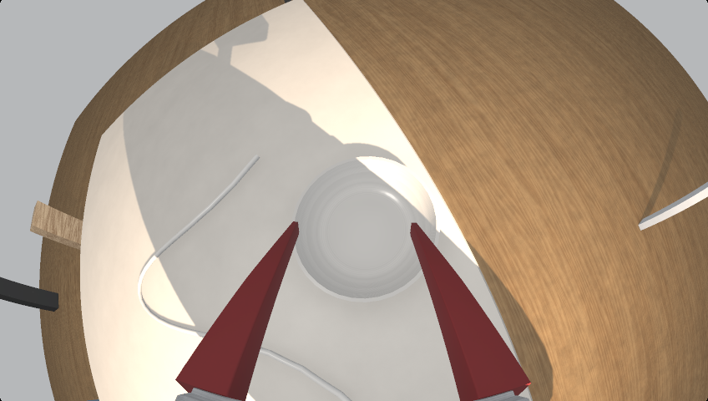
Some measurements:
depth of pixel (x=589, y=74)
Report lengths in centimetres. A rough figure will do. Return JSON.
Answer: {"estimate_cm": 91}
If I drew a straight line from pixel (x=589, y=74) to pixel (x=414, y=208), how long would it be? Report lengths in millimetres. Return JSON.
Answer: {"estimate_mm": 1721}
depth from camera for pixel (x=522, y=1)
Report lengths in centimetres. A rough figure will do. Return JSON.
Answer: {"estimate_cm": 125}
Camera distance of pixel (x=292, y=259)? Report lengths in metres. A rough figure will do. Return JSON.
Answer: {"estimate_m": 0.23}
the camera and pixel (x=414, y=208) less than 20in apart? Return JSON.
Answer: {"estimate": true}
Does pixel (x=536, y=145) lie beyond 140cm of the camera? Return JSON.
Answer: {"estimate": false}
